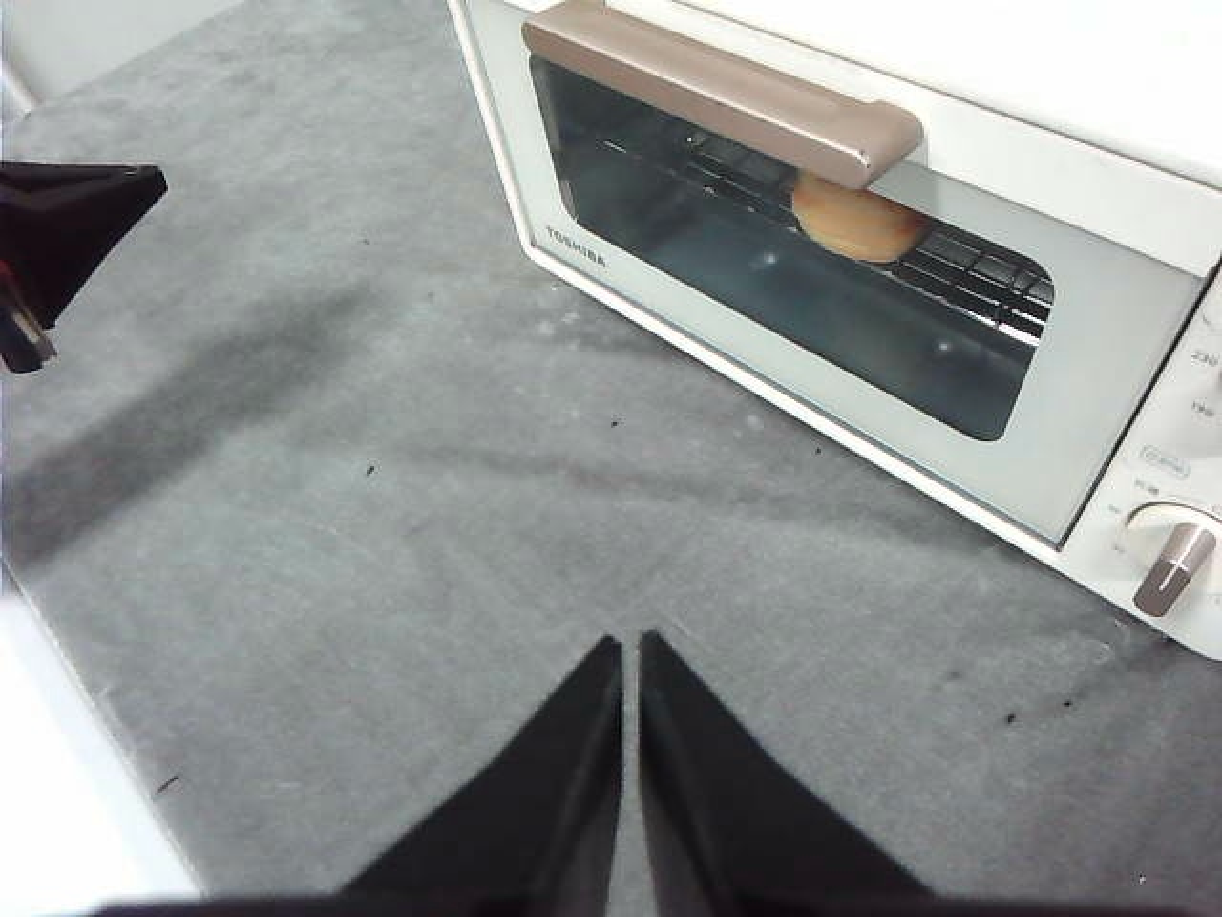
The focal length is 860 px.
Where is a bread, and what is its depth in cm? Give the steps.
Pixel: (860, 224)
Endpoints: (793, 202), (916, 243)
Span in pixels = sqrt((916 - 793)**2 + (243 - 202)**2) = 130 px
Physical span ~ 4.7 cm
Distance = focal length * physical span / span in pixels = 860 * 4.7 / 130 = 31.1 cm
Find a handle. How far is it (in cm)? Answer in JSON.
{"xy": [842, 138], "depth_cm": 22.8}
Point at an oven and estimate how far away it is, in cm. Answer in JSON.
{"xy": [965, 287], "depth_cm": 39.2}
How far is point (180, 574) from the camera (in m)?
0.401
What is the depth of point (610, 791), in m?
0.104
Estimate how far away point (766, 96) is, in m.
0.247
